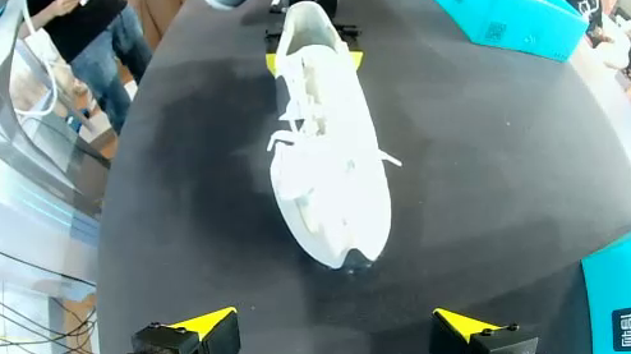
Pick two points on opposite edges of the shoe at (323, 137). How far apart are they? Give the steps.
Actual size ≈ 9.5 cm
Edge pixels: (273, 160), (369, 116)
Size in pixels = √((369 − 273)² + (160 − 116)²) = 106 px
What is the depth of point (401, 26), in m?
0.392
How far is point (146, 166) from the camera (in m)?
0.306
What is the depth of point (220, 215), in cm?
27.7
